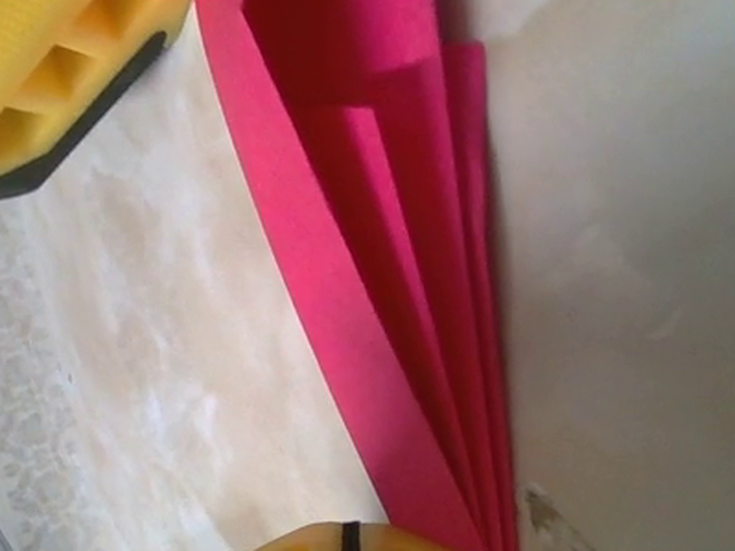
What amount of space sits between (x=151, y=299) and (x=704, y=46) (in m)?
0.12

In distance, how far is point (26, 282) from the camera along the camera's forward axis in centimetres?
23.0

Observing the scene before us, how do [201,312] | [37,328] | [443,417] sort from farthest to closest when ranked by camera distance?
[37,328]
[201,312]
[443,417]

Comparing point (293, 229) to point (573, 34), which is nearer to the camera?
point (573, 34)

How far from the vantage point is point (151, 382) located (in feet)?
0.51

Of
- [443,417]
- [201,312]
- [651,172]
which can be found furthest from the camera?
[201,312]

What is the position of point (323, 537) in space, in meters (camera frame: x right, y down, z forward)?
(-0.005, 0.031, 0.084)

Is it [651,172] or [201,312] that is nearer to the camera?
[651,172]

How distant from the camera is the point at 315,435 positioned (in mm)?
104

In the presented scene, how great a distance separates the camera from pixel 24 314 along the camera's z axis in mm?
245

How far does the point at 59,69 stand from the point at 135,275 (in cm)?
6.0

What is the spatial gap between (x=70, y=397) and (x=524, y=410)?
18.6 centimetres

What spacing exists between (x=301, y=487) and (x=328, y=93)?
64 mm

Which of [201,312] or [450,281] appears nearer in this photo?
[450,281]

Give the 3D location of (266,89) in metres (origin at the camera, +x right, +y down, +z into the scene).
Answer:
(-0.011, -0.021, 0.080)

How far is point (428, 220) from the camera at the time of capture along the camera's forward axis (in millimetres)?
69

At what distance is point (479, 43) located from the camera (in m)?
0.06

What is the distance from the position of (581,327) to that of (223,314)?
70 millimetres

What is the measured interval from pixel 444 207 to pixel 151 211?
7.9cm

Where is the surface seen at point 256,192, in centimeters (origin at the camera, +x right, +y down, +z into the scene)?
(-1.4, -1.0, 9.1)

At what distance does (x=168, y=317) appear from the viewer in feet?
0.46

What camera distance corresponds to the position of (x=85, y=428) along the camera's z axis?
0.709 ft

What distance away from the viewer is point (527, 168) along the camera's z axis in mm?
63
